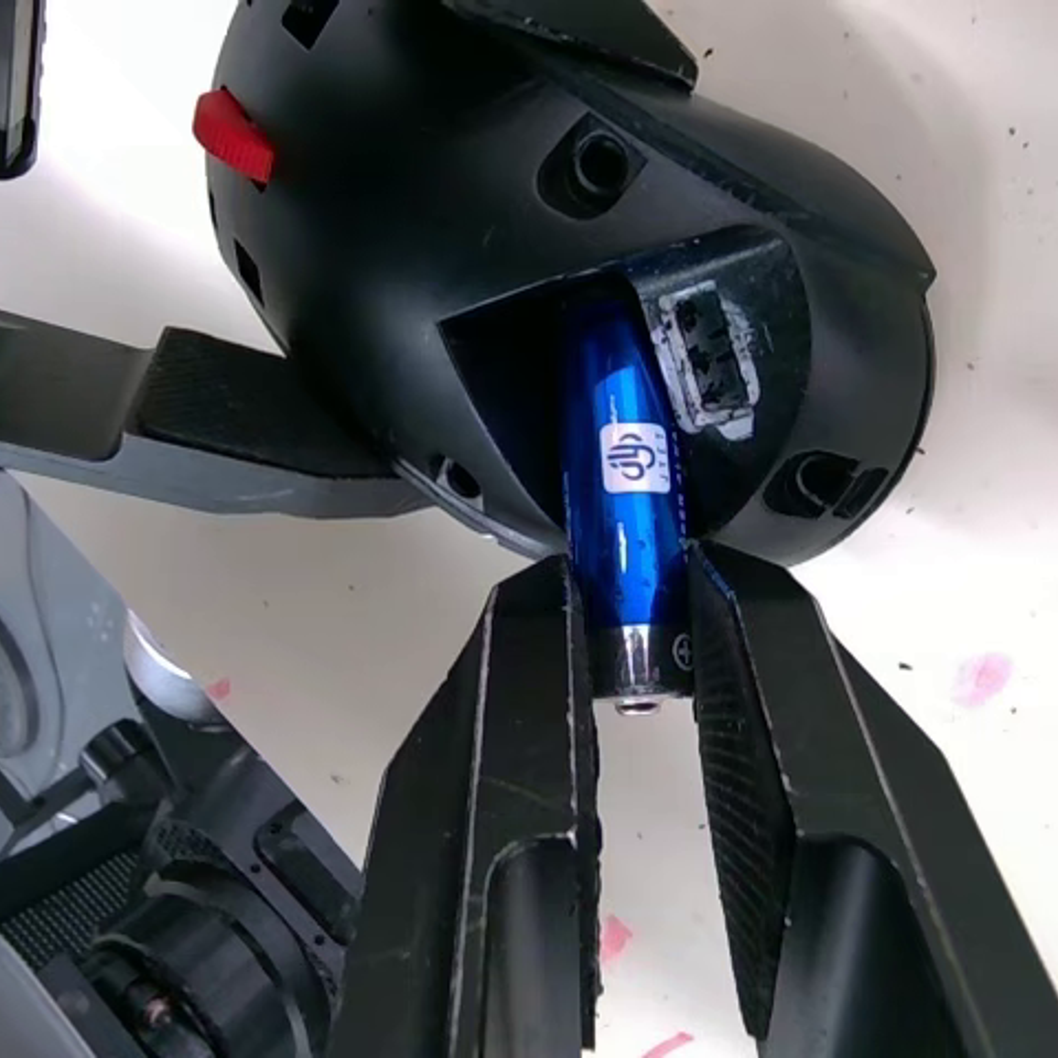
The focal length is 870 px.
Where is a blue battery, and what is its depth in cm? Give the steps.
Pixel: (624, 508)
Edge pixels: (615, 297), (634, 711)
Span in the image = √((634 − 615)² + (711 − 297)²) = 414 px
Real span ≈ 4.7 cm
Depth = focal length × real span ÷ span in the image = 870 × 4.7 ÷ 414 = 9.9 cm
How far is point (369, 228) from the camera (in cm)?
9.7
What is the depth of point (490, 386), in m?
0.10
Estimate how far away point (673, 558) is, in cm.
9.8
